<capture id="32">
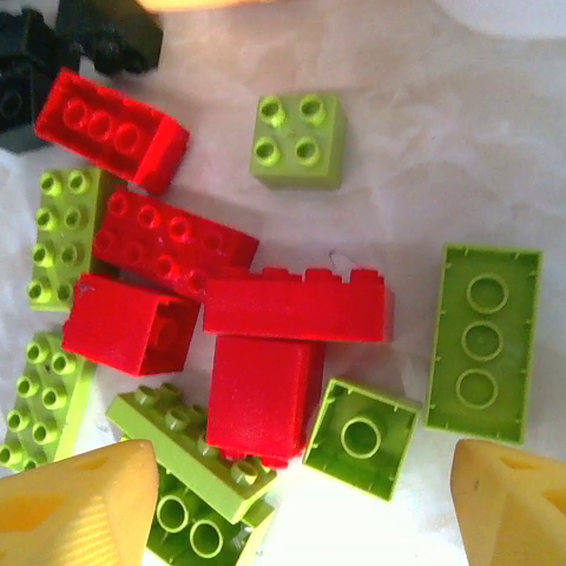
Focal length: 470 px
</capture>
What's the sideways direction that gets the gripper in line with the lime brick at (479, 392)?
right
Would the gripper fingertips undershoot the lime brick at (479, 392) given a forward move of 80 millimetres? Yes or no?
no
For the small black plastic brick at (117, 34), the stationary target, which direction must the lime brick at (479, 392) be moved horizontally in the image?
left
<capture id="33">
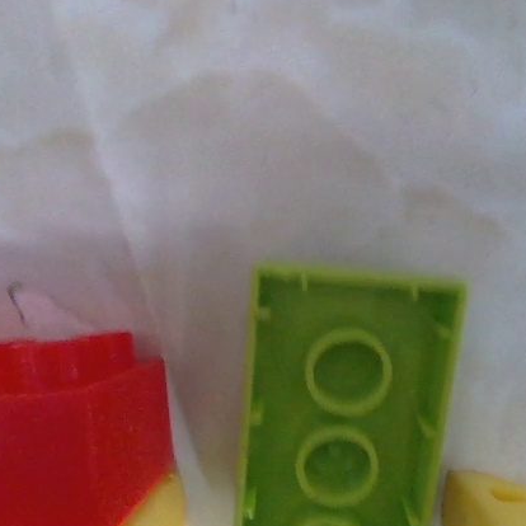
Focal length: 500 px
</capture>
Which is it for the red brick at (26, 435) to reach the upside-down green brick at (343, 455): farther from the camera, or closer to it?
farther
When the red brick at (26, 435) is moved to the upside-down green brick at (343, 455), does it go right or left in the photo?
right
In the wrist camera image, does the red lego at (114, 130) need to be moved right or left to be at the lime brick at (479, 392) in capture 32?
right
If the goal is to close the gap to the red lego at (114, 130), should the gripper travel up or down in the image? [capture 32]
up
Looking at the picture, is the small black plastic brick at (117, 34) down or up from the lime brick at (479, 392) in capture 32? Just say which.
up
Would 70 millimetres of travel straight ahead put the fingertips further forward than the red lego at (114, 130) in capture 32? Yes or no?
no
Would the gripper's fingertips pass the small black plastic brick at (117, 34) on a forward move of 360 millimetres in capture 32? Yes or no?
yes
